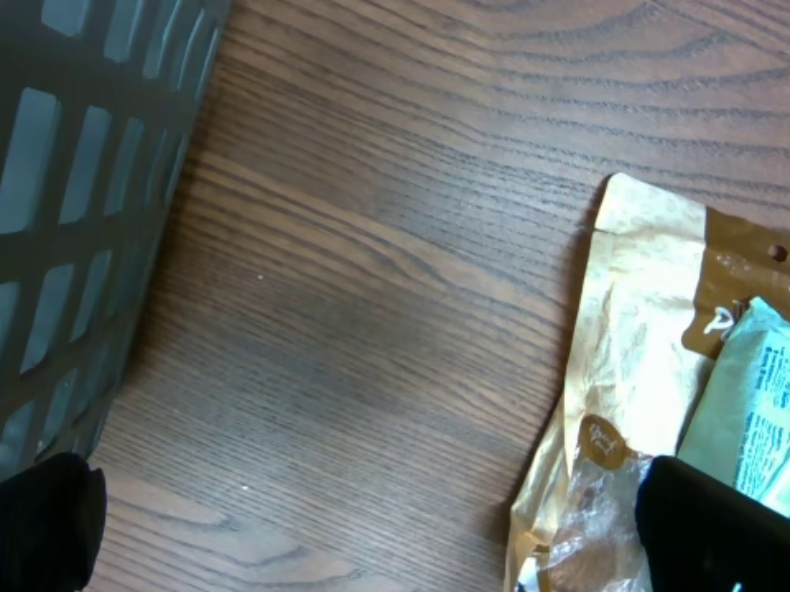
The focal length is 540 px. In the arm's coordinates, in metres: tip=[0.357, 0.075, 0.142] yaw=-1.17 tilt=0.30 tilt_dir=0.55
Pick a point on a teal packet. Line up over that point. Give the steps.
Teal packet: pixel (780, 428)
Where the gripper would land: (365, 317)
Offset right in the image ~ 0.154 m
Offset up in the image ~ -0.027 m
Image right, in the arm's axes = (cos(yaw), sin(yaw)) = (cos(-1.17), sin(-1.17)) = (0.390, -0.921)
Image up, in the arm's axes = (-sin(yaw), cos(yaw)) = (0.921, 0.390)
Move = offset right * image right + offset up * image up = 0.154 * (0.390, -0.921) + (-0.027) * (0.921, 0.390) = (0.035, -0.152) m
New position = tip + move = (0.357, 0.075) + (0.035, -0.152) = (0.392, -0.077) m
Distance to move = sqrt(0.035**2 + (-0.152)**2) = 0.156 m
Lined up before the move (within 0.02 m)? 0.156 >= 0.02, so no
